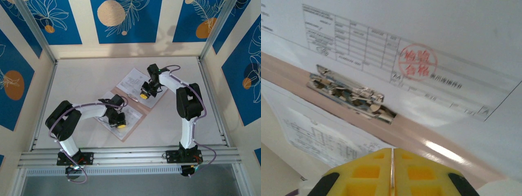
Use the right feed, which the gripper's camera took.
Query: To pick up the red stamp near (x=418, y=61), how wide is it across, in inches? Round it.
Result: 1 inch
